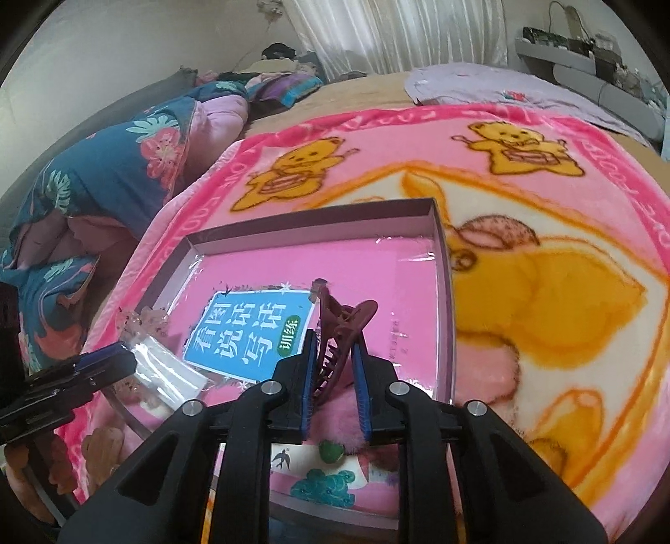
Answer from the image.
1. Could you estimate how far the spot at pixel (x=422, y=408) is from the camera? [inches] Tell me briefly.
The distance from the camera to the spot at pixel (x=422, y=408) is 2.7 inches.
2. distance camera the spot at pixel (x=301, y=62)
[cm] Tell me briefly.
Relative to the camera, the spot at pixel (x=301, y=62) sits at a depth of 172.9 centimeters.
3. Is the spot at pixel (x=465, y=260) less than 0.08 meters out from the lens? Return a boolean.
false
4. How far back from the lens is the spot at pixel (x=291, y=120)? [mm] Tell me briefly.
From the viewpoint of this photo, the spot at pixel (x=291, y=120) is 759 millimeters away.
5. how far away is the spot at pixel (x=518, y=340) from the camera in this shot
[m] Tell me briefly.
From the viewpoint of this photo, the spot at pixel (x=518, y=340) is 0.134 meters away.
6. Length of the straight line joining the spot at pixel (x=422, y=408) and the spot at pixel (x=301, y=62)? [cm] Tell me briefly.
distance from the spot at pixel (x=422, y=408) to the spot at pixel (x=301, y=62) is roughly 259.5 centimeters
